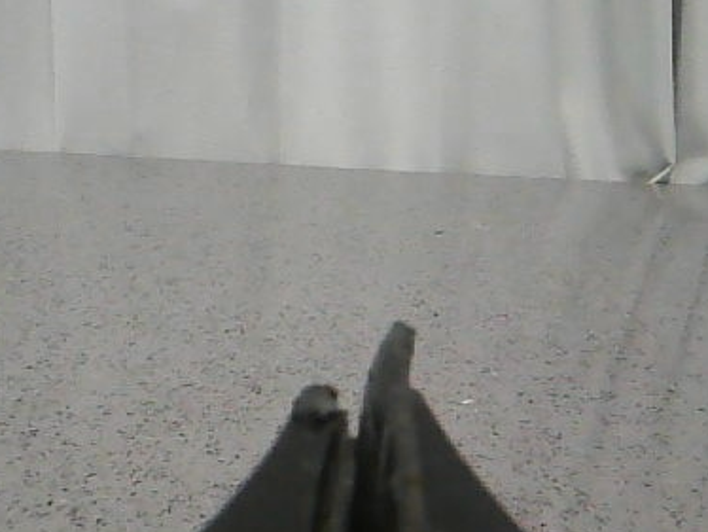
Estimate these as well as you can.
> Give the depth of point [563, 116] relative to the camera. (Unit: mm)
Roughly 787 millimetres from the viewpoint.
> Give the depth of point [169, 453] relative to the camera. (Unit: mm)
Roughly 334 millimetres from the viewpoint.
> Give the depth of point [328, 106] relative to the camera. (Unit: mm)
Roughly 783 millimetres from the viewpoint.
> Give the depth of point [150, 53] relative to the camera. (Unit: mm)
Roughly 754 millimetres from the viewpoint.
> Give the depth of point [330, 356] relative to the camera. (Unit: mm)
Roughly 421 millimetres from the viewpoint.
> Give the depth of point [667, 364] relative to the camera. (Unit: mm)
Roughly 433 millimetres from the viewpoint.
